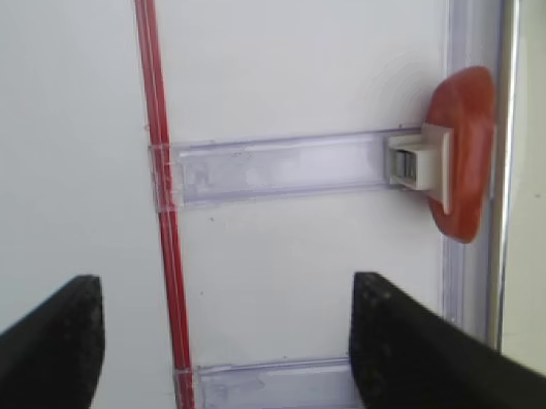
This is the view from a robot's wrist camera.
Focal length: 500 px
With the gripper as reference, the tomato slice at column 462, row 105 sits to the right.
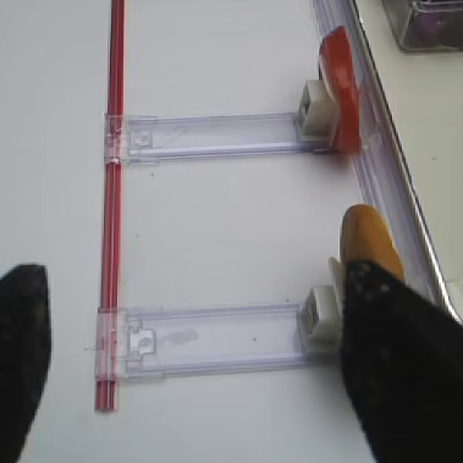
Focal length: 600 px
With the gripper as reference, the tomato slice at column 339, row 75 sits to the right.
